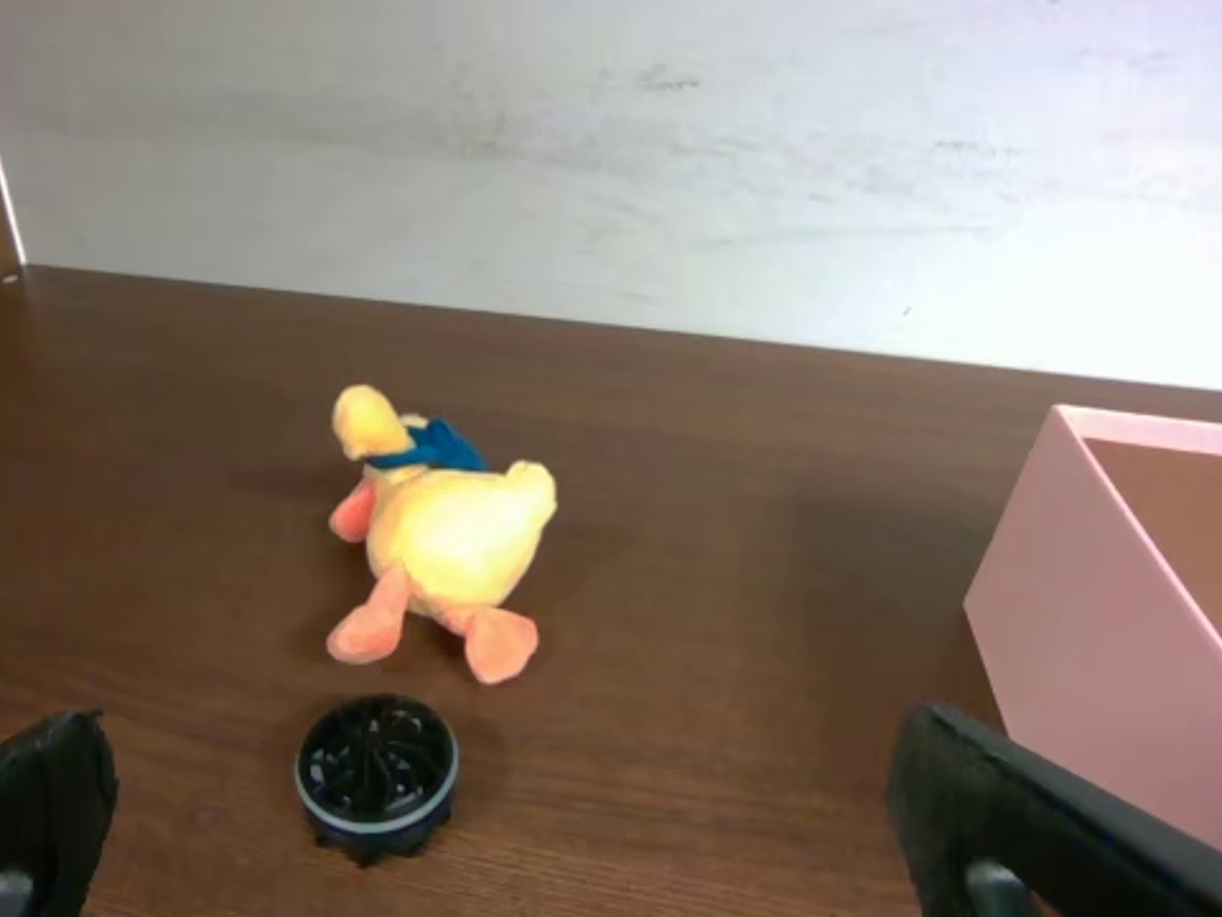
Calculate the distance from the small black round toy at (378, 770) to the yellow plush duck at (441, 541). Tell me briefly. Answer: 9.2 cm or so.
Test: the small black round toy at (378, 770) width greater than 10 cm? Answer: nope
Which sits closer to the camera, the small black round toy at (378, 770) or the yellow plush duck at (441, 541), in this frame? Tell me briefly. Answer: The small black round toy is the nearer one.
